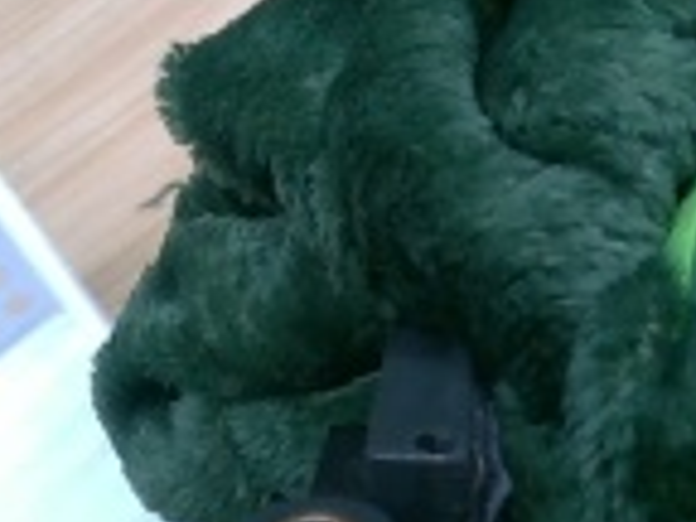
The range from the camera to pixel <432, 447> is 76mm.
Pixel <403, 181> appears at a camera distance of 85mm.
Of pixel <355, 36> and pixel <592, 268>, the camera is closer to pixel <592, 268>.
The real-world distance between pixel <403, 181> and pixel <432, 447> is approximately 22mm.
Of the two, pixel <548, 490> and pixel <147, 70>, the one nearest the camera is pixel <548, 490>.
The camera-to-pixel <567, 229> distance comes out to 77mm.
